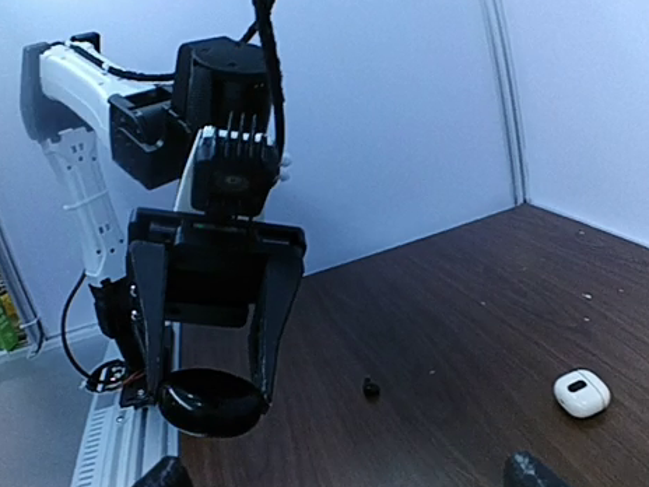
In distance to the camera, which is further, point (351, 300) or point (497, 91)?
point (497, 91)

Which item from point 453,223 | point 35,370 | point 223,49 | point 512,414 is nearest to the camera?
point 223,49

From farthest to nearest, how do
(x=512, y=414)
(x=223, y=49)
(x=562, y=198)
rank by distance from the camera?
(x=562, y=198)
(x=512, y=414)
(x=223, y=49)

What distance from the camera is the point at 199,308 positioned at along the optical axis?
0.270 meters

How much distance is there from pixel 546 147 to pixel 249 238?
31.02 inches

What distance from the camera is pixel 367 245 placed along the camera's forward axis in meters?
0.890

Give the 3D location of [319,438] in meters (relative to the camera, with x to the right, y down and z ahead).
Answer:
(-0.006, 0.192, 0.441)

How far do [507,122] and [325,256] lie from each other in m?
0.462

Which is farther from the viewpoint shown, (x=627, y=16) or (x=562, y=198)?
(x=562, y=198)

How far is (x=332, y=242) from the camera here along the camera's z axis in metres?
0.870

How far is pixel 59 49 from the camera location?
1.404ft

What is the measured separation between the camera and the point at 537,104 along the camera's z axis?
838mm

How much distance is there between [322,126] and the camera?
0.811 m

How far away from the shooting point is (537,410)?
40.2 centimetres

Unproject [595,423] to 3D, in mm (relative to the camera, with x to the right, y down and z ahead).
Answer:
(245, 166, 363)

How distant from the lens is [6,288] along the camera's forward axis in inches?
28.67

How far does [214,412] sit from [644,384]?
416 mm

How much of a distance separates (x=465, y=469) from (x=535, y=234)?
0.527 m

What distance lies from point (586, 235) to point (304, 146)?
0.511 meters

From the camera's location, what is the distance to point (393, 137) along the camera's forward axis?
850mm

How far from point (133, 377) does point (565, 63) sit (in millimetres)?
851

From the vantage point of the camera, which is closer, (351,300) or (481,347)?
(481,347)

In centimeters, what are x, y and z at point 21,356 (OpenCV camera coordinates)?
(-54.0, 20.3, 71.4)
